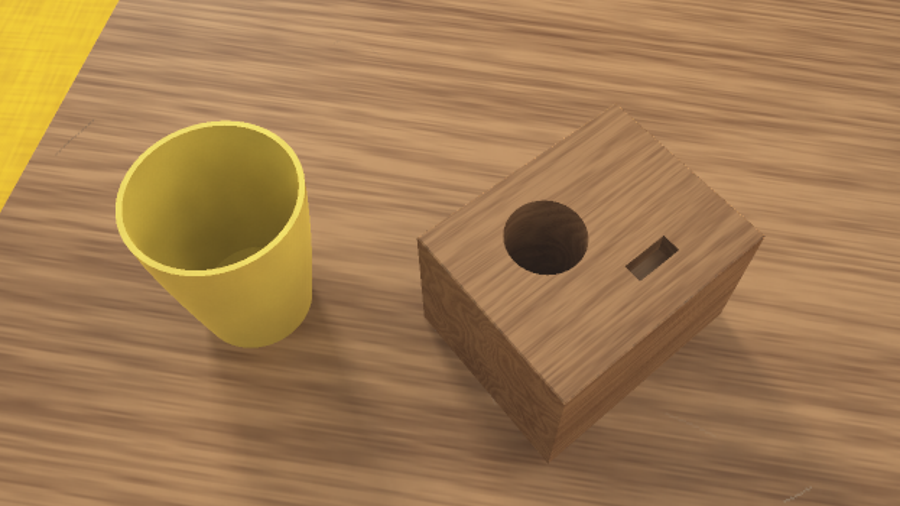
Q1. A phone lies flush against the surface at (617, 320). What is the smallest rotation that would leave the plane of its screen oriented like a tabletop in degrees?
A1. 0

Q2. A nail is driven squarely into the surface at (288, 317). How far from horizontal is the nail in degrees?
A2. 8

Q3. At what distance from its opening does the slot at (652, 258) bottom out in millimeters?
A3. 9

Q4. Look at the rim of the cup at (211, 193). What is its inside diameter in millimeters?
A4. 51

